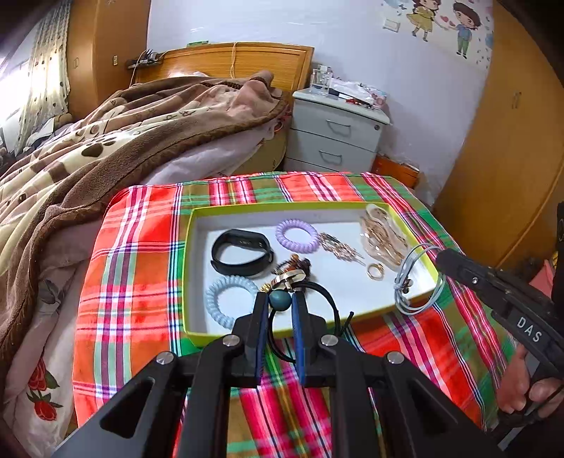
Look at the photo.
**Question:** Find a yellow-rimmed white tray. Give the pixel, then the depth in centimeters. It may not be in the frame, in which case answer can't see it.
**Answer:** <190, 246>, 20.7 centimeters

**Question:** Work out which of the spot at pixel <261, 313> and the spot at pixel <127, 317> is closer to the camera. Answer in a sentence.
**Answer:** Pretty sure it's the spot at pixel <261, 313>.

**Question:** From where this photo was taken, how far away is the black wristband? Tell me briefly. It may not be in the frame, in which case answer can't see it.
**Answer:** Around 24.0 centimeters.

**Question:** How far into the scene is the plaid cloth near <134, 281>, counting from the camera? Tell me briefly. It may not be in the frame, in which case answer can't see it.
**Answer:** Somewhere near 19.2 centimeters.

